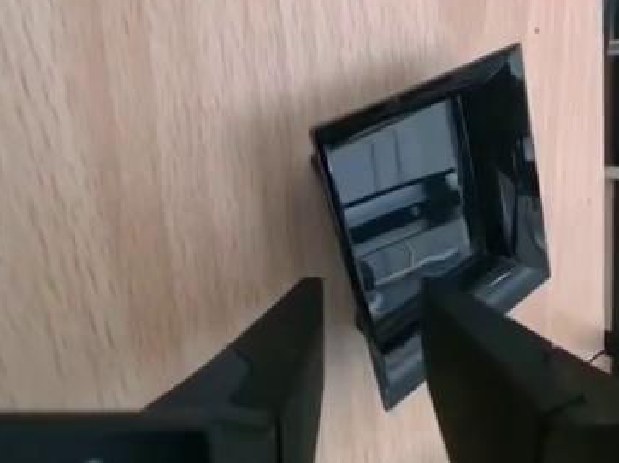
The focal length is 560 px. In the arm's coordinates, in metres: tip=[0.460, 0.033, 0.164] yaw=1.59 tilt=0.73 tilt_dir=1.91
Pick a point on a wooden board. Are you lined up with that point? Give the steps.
Wooden board: at (72, 60)
Spot straight below the gripper: (362, 302)
Gap right in the image ≈ -0.049 m
Gap up in the image ≈ 0.046 m
Image right, in the arm's axes = (cos(yaw), sin(yaw)) = (cos(1.59), sin(1.59)) = (-0.019, 1.000)
Image up, in the arm's axes = (-sin(yaw), cos(yaw)) = (-1.000, -0.019)
Move = gap right × image right + gap up × image up = -0.049 × (-0.019, 1.000) + 0.046 × (-1.000, -0.019) = (-0.045, -0.050) m
New position = tip + move = (0.460, 0.033) + (-0.045, -0.050) = (0.415, -0.017) m
Length of the move = √((-0.045)² + (-0.050)²) = 0.067 m
Lined up (within 0.02 m)? 0.067 ≥ 0.02, so no
